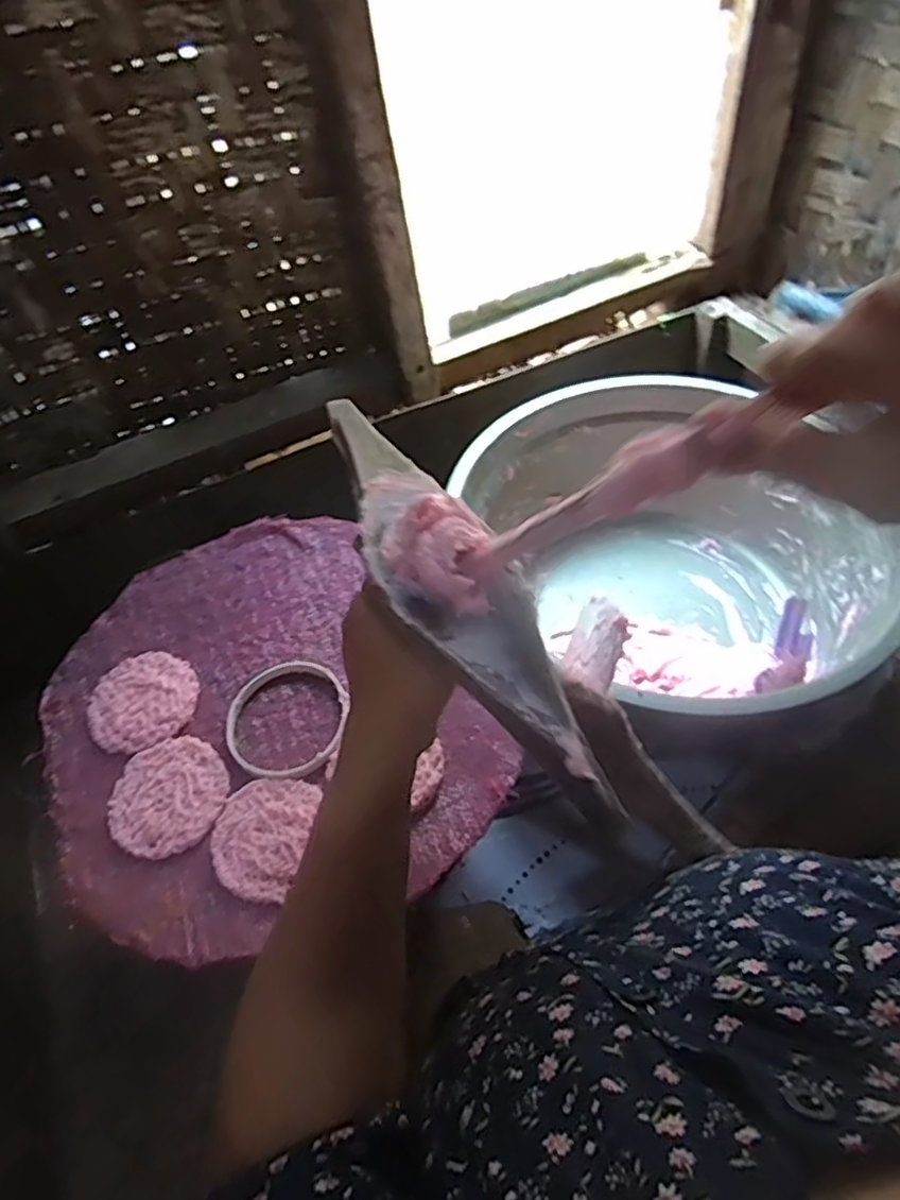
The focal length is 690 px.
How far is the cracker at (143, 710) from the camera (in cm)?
51.7
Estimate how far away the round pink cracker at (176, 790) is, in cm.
46.9
